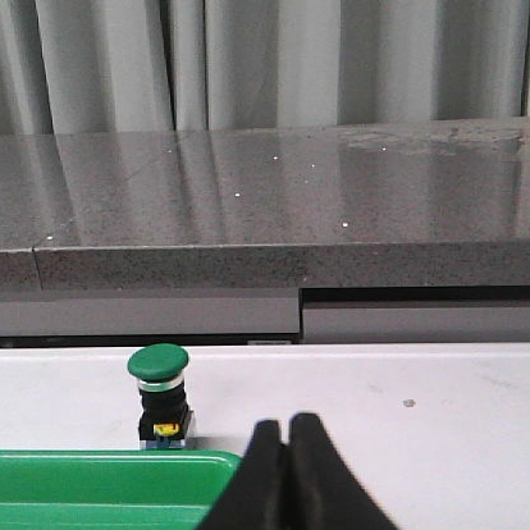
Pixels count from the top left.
Prompt: Quick check: width of the green button? Tell me briefly.
Response: That'd be about 1.4 in.

Prompt: Camera-to-green button range? Tell me briefly.
Response: 15.6 in from the camera.

